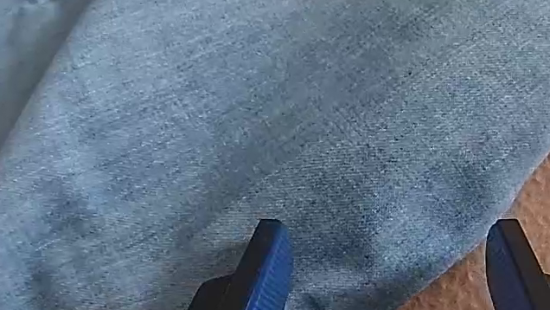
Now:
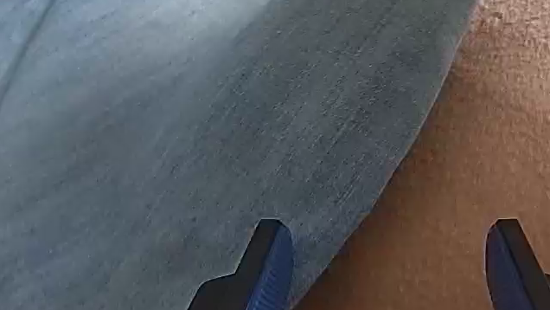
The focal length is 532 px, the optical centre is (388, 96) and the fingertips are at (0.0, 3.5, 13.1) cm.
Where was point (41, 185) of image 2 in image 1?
[122, 109]
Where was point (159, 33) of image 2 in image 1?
out of view
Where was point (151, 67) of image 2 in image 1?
out of view
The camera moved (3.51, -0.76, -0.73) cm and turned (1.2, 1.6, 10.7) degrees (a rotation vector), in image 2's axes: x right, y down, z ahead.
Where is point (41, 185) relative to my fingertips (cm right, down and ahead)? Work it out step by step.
In image 1: (122, 109)
Lens distortion: too large to triangulate
Estimated depth ~ 14.2 cm
Right of the camera ~ -11.1 cm
Down from the camera ~ 2.9 cm
From the fingertips = (right, down, depth) - fingertips = (-11.1, 2.9, 14.2) - (0.0, 3.5, 13.1) = (-11.1, -0.6, 1.1) cm
Between the fingers? no
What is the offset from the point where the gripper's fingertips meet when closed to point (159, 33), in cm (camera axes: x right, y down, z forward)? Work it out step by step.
In image 1: out of view, so can't triangulate
Estimated depth ~ 18.3 cm
Right of the camera ~ -8.5 cm
Down from the camera ~ -2.3 cm
From the fingertips = (right, down, depth) - fingertips = (-8.5, -2.3, 18.3) - (0.0, 3.5, 13.1) = (-8.5, -5.8, 5.2) cm
Between the fingers? no
